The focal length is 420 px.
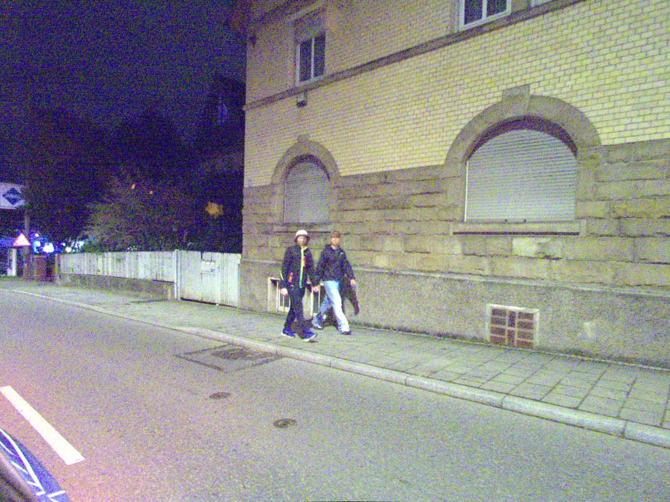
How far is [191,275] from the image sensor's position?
12.7 metres

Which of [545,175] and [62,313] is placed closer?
[545,175]

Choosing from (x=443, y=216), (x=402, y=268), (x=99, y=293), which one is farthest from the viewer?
(x=99, y=293)

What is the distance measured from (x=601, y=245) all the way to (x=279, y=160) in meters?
6.88

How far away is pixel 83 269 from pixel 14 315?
8551 mm

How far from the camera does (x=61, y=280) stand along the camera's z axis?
839 inches

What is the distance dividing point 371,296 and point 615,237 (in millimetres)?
4047

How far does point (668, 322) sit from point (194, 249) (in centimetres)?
1406

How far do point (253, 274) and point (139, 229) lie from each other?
8521 millimetres

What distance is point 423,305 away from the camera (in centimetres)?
700

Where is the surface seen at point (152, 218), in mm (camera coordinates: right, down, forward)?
(-7211, -1258, 16873)

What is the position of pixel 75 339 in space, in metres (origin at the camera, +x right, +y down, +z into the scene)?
(-4.67, 1.55, 7.77)

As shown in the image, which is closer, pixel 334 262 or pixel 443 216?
pixel 443 216

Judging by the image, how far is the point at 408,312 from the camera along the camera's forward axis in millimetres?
7190

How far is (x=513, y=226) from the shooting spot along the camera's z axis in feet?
19.5

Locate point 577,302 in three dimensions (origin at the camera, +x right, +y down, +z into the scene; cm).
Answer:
(320, 66, 537)

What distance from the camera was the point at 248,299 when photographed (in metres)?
10.4

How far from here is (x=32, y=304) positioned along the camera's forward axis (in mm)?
14354

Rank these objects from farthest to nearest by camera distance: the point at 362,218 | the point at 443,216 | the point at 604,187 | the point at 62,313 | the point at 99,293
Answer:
the point at 99,293, the point at 62,313, the point at 362,218, the point at 443,216, the point at 604,187

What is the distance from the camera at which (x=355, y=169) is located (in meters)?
8.16

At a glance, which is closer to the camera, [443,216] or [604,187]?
[604,187]

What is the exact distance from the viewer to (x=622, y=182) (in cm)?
505

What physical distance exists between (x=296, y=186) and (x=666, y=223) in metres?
6.98
